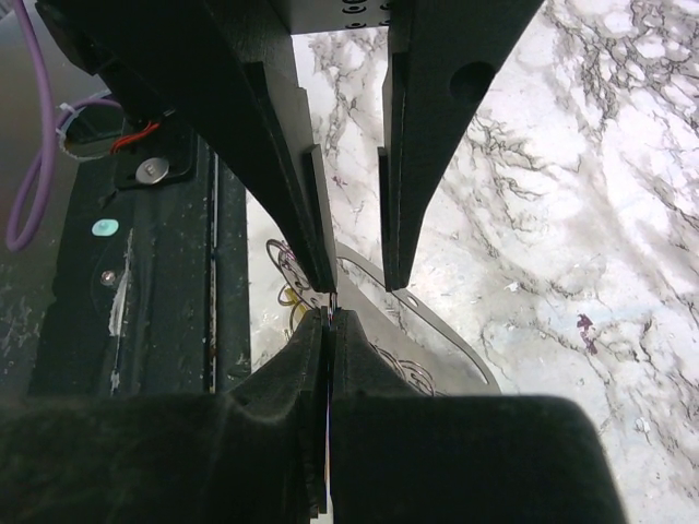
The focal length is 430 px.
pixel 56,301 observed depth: 319 mm.
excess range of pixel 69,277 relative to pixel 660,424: 102 mm.
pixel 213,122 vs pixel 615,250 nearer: Pixel 213,122.
